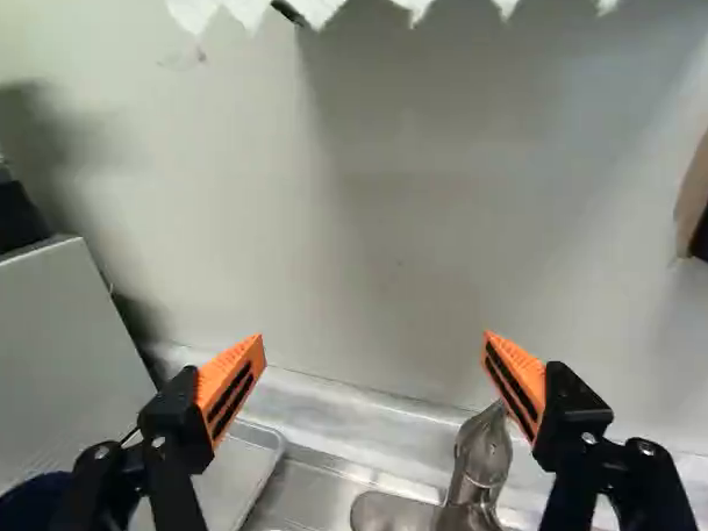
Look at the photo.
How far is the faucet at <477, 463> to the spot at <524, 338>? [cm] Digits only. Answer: 13.9
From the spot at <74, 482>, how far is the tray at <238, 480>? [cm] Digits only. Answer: 36.8
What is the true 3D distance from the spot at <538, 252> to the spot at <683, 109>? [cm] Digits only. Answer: 14.0
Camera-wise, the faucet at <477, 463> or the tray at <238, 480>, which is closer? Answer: faucet
